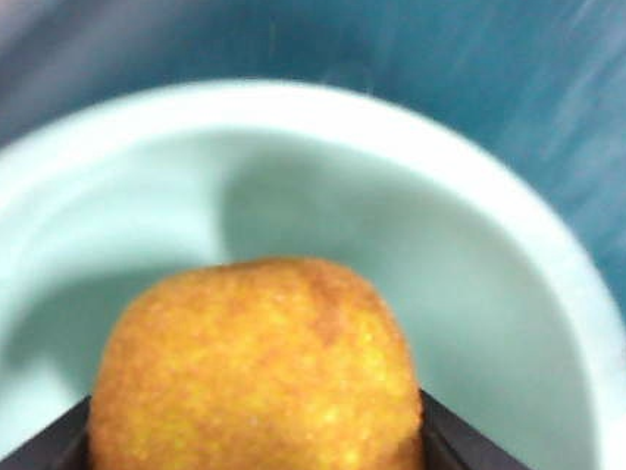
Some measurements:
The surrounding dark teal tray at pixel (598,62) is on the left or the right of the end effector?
right

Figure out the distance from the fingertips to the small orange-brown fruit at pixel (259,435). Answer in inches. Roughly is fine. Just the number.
1

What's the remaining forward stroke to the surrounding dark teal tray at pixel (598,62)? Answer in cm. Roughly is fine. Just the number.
6

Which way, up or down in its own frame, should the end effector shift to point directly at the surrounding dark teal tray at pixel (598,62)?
up

